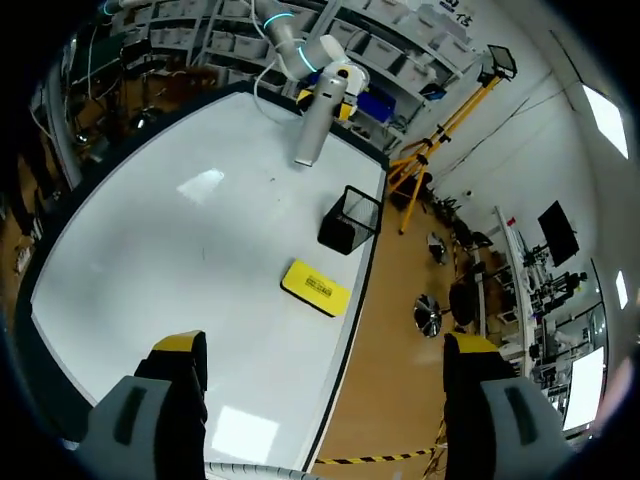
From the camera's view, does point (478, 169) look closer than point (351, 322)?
No

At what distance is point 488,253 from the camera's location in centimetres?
273.7

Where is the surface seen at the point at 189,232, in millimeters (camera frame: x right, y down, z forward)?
(-226, -20, 298)

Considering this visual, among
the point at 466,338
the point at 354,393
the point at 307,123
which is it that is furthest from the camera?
the point at 354,393

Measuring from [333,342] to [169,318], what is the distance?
26.1 cm

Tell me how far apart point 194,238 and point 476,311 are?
2468 millimetres

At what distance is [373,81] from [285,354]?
2.351 metres

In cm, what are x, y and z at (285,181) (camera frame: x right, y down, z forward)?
(-8.7, -13.7, 43.8)

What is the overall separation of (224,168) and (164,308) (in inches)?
11.66

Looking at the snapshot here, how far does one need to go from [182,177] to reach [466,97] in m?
2.444

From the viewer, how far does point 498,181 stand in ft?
6.447

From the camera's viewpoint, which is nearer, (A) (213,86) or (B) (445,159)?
(A) (213,86)

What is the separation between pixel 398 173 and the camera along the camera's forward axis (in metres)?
1.830

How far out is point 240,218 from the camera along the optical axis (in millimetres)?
353

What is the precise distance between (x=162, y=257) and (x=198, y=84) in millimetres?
2162

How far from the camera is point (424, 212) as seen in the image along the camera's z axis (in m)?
2.225

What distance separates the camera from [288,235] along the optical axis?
0.381m

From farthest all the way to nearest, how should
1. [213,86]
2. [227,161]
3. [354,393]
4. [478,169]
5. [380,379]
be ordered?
[478,169]
[213,86]
[380,379]
[354,393]
[227,161]

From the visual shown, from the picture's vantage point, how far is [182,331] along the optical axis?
229 mm

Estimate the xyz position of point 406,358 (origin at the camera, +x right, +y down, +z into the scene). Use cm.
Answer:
(57.1, 80.1, 125.3)

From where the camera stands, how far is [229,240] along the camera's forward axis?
1.068 feet

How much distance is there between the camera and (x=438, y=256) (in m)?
1.938

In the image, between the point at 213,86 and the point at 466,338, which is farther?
the point at 213,86
